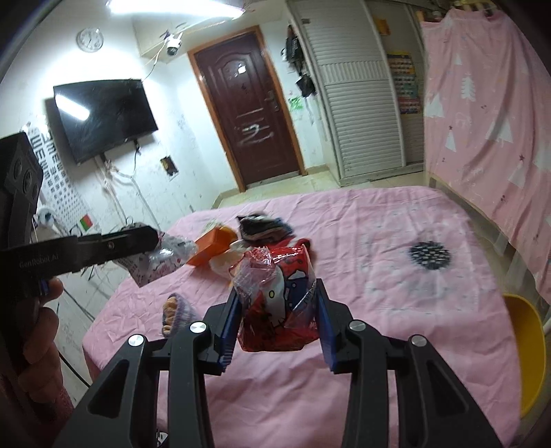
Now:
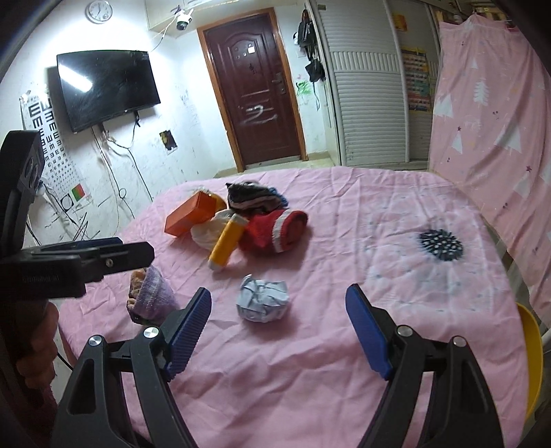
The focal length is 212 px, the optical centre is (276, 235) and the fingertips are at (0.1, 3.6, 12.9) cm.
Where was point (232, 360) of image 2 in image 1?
[259, 368]
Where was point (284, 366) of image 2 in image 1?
[301, 368]
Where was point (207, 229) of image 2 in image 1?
[225, 261]
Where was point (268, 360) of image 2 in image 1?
[289, 365]
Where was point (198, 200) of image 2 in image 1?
[214, 236]
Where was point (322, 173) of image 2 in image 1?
[321, 198]
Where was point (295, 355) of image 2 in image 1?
[310, 359]
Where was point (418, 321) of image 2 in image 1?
[407, 324]
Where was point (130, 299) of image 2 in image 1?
[164, 326]
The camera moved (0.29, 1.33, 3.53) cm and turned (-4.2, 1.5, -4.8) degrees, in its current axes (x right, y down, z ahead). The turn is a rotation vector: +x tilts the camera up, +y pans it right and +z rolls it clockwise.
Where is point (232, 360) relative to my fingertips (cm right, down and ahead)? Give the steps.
In image 1: (259, 368)
Lens distortion: too large to triangulate
Estimated depth ≈ 12.1 cm
Right of the camera ≈ -3.0 cm
Down from the camera ≈ 8.4 cm
From the fingertips = (right, down, depth) − fingertips = (-3.0, 8.4, 12.1) − (0.1, 3.6, 12.9) = (-3.1, 4.8, -0.8) cm
Is that point where the fingertips would close? no
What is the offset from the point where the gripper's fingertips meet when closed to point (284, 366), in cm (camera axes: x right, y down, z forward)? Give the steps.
In image 1: (301, 368)
Lens distortion: too large to triangulate
Estimated depth ≈ 11.3 cm
Right of the camera ≈ 0.5 cm
Down from the camera ≈ 8.1 cm
From the fingertips = (right, down, depth) − fingertips = (0.5, 8.1, 11.3) − (0.1, 3.6, 12.9) = (0.4, 4.5, -1.6) cm
Is that point where the fingertips would close? no
